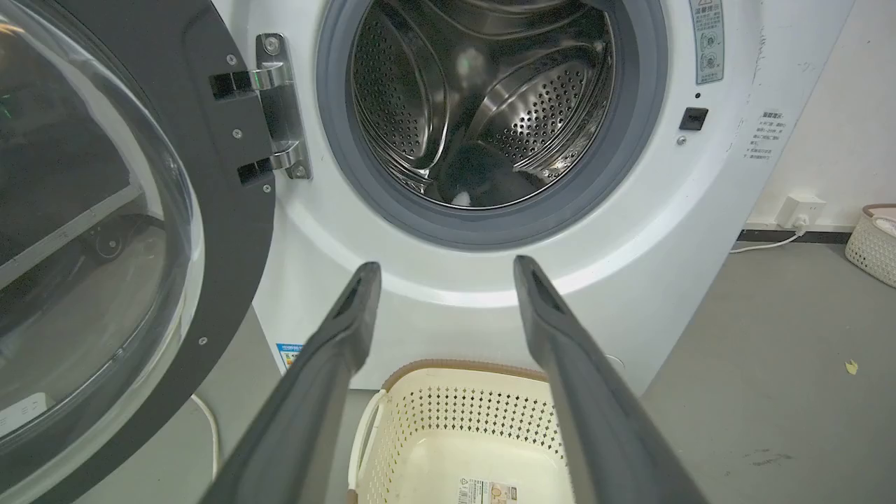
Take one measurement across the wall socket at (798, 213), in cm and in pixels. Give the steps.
Real span ≈ 9.9 cm
Endpoints: (791, 228), (808, 195)
Span in the image = sqrt((808 - 791)^2 + (228 - 195)^2) = 37 px
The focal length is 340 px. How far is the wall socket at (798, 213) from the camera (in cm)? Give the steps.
Distance = focal length * real span / span in the image = 340 * 9.9 / 37 = 91.0 cm
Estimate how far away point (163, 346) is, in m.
0.219
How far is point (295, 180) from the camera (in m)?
0.389
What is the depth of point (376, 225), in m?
0.421
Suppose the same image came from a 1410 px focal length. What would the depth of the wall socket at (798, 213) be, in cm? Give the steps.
Distance = focal length * real span / span in the image = 1410 * 9.9 / 37 = 377.3 cm
